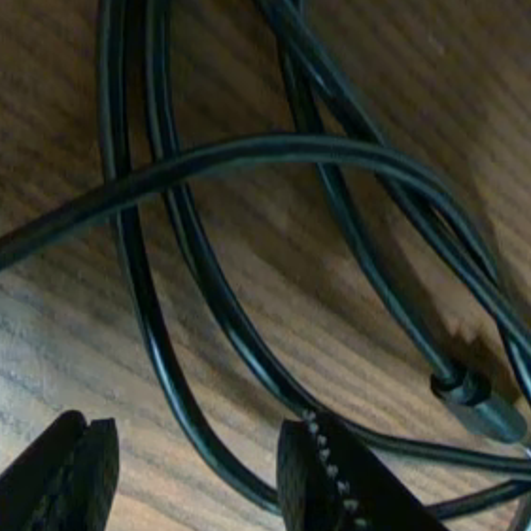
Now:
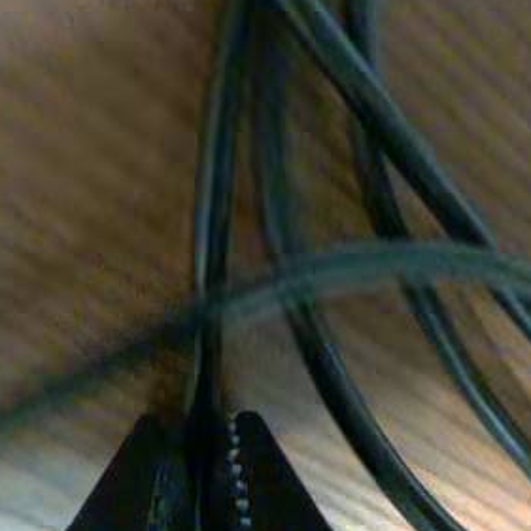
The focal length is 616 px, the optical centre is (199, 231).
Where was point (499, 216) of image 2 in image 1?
[414, 124]
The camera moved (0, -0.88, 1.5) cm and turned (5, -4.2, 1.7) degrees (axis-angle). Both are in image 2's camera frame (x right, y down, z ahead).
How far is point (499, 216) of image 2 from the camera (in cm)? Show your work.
In image 1: (414, 124)
Lens distortion: small
With the camera's turn undone = (414, 124) rotated by (-5, 4.2, -1.7) degrees = (461, 169)
Disparity in y = 169 - 216 = -47 px
Pixels from centre = 169 - 231 = -62 px
Depth = (focal length · move down - pixels from centre · move ahead) / disparity = (616 · (-0.88) - (-62) · 1.5) / (-47) = (-542.08 - (-93)) / (-47) = -449.08 / (-47) = 9.6 cm
